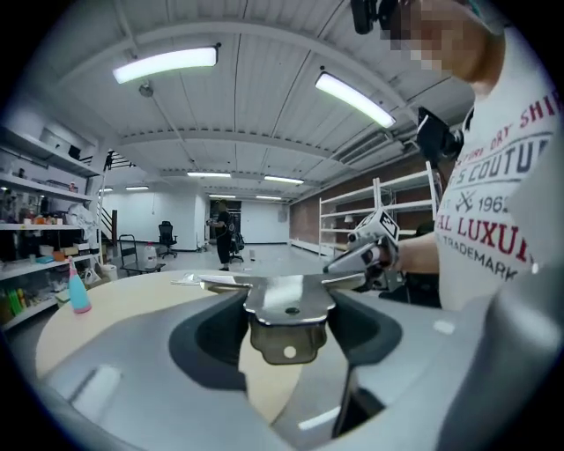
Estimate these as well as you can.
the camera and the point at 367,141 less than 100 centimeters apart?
no
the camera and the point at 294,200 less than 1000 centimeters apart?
yes
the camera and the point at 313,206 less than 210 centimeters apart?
no
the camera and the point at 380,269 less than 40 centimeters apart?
yes
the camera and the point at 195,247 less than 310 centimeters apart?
no
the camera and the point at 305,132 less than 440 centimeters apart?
yes
